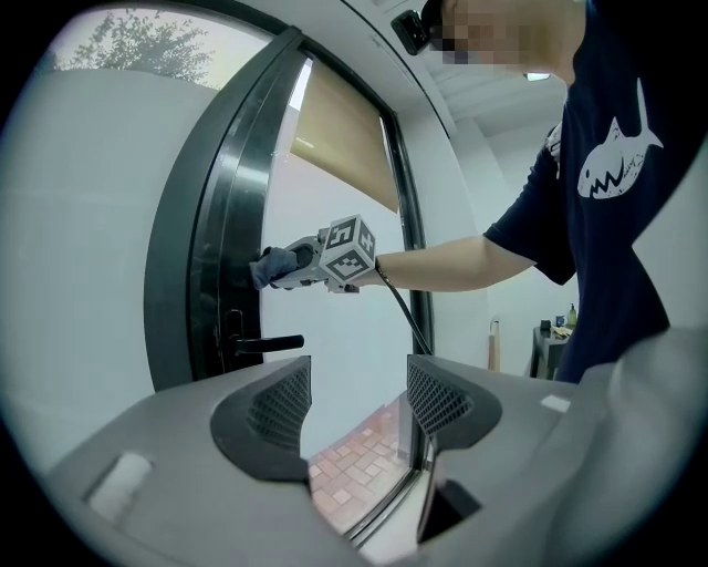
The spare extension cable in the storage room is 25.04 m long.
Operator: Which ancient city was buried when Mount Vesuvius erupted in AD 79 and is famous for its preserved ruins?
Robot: Pompeii
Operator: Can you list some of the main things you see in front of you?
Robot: I can see a dark-framed door with a black lever, a person holding a gripper device with a patterned cube on it, a table in the background and brick paving outside.
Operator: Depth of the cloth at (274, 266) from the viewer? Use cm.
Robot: Approximately 26.6 centimeters.
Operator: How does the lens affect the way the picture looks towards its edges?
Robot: The wide fisheye lens bends straight lines, and the corners of the picture fade to black.
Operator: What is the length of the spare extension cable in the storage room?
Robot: The spare extension cable is 25.04 m long.
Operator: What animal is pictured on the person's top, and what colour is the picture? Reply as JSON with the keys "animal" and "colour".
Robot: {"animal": "shark", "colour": "white"}
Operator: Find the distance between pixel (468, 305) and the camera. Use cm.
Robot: 71.9 centimeters or so.
